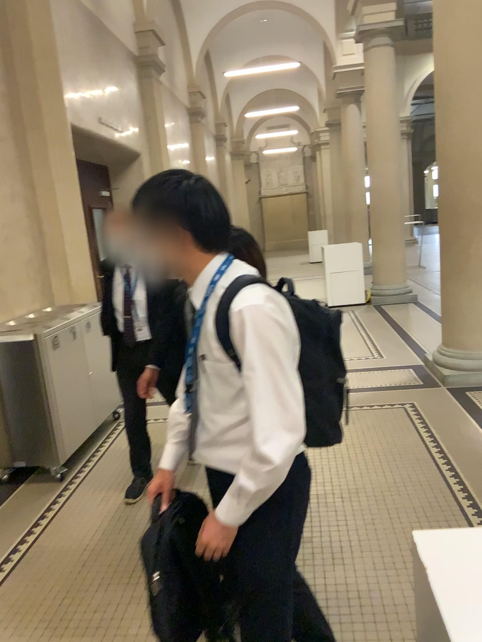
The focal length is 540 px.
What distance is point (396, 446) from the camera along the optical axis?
3.49 metres

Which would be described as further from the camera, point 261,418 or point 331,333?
point 331,333

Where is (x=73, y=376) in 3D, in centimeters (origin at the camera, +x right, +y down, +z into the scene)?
(-116, 43, 373)

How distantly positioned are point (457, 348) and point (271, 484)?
12.6 ft

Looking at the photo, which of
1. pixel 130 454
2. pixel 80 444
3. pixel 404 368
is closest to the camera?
pixel 130 454

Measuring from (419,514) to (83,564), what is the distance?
1688 millimetres

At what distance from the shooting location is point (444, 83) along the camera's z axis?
431 cm

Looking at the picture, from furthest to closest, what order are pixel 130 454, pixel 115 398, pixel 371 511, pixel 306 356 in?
pixel 115 398 → pixel 130 454 → pixel 371 511 → pixel 306 356

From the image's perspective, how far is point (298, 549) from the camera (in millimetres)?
2527

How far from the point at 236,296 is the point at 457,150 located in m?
3.72

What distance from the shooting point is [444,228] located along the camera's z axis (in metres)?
4.48

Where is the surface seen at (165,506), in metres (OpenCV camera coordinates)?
(-0.21, 0.55, 1.52)

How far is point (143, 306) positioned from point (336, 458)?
5.07ft

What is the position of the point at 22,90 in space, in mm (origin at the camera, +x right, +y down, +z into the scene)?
(-1807, -1862, 4453)

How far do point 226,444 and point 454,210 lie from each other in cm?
367

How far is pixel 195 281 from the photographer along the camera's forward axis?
4.50 feet

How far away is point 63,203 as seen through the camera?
15.6ft

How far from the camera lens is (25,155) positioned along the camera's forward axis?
447 centimetres

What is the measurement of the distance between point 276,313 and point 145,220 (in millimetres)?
416

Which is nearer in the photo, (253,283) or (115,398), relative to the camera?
(253,283)

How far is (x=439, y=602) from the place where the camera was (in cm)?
77

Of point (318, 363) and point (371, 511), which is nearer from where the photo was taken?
point (318, 363)

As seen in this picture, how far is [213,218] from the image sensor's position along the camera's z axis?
130cm
